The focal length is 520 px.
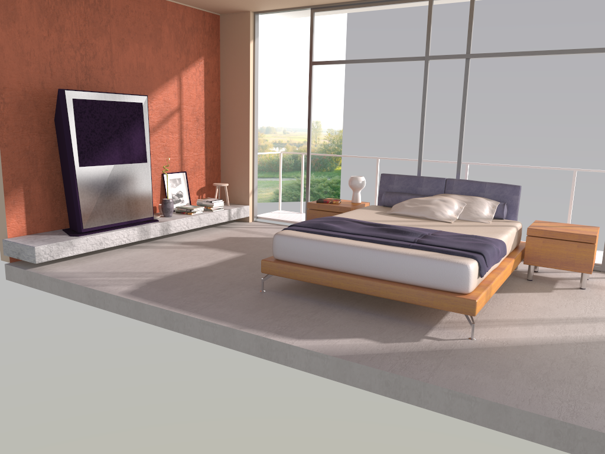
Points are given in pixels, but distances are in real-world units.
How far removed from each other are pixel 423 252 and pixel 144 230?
3.71 meters

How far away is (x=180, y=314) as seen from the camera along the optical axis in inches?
170

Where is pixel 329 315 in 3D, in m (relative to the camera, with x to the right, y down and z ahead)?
(0.23, 0.74, 4.33)

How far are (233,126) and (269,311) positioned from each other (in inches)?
177

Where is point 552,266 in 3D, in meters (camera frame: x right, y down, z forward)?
(2.53, 0.40, 5.30)

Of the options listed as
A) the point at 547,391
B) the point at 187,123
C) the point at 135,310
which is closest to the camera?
the point at 547,391

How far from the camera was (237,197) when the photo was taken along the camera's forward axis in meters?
8.35

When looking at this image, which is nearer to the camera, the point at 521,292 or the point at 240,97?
the point at 521,292

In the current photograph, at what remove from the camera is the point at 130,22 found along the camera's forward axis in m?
6.62

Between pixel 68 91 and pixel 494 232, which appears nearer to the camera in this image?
pixel 494 232

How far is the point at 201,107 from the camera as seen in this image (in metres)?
7.89

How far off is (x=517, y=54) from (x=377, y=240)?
3.16 metres

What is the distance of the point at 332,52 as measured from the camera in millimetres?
25623

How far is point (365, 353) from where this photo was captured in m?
3.64

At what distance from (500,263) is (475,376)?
1.86 m

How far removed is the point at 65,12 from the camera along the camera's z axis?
586 cm

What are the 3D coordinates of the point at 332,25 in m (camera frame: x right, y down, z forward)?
(1.44, -9.77, 25.36)

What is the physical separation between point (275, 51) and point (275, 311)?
22.3 meters

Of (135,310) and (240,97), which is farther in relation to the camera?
(240,97)

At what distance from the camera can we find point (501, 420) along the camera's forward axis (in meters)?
3.03

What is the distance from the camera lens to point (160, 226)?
6692mm

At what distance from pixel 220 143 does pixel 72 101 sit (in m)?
2.97

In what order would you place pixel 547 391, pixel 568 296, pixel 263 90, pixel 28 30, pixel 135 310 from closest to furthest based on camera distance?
pixel 547 391, pixel 135 310, pixel 568 296, pixel 28 30, pixel 263 90
